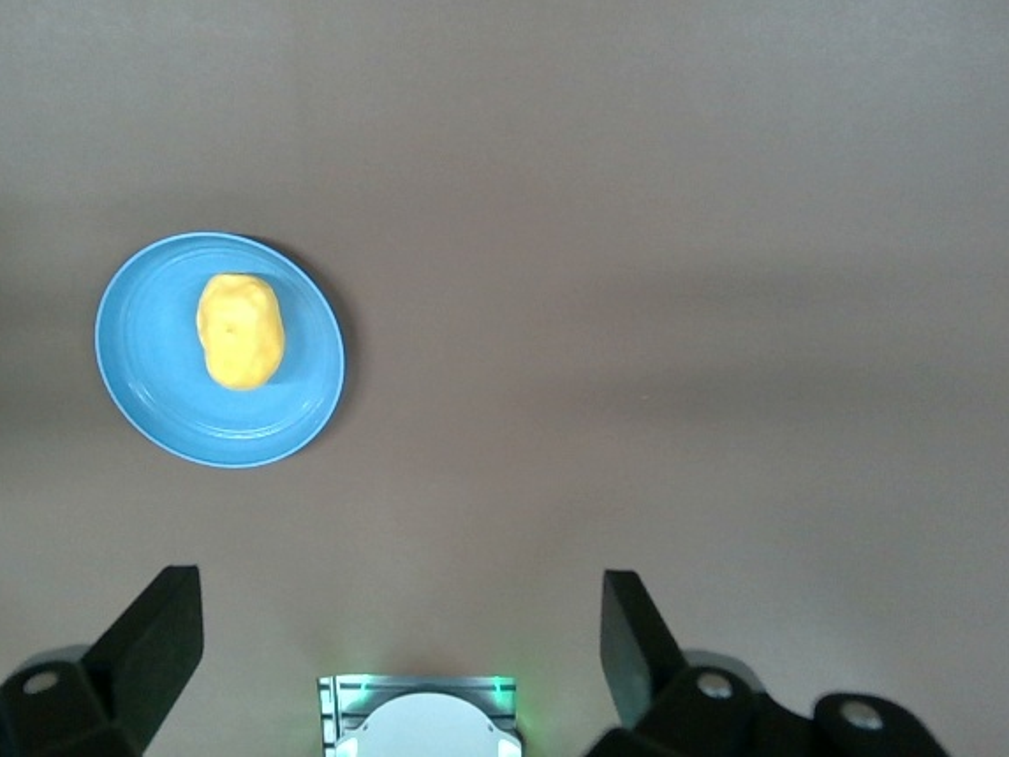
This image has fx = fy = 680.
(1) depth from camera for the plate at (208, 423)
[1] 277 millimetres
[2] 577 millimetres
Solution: 2
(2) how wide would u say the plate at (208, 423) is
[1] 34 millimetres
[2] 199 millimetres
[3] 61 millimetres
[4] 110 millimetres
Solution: 2
